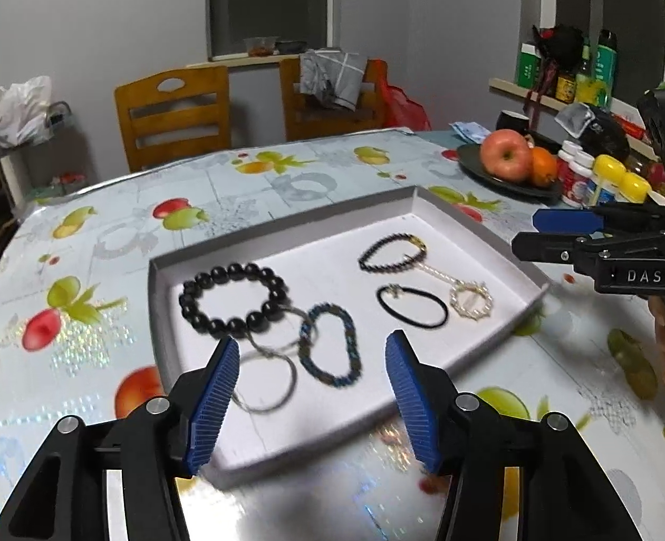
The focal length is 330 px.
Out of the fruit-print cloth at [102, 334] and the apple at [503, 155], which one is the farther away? the apple
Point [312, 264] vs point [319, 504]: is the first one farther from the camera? yep
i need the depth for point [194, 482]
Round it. 0.15m
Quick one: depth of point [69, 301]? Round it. 0.24m
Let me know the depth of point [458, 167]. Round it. 0.52m
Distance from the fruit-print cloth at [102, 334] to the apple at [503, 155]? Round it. 0.54m
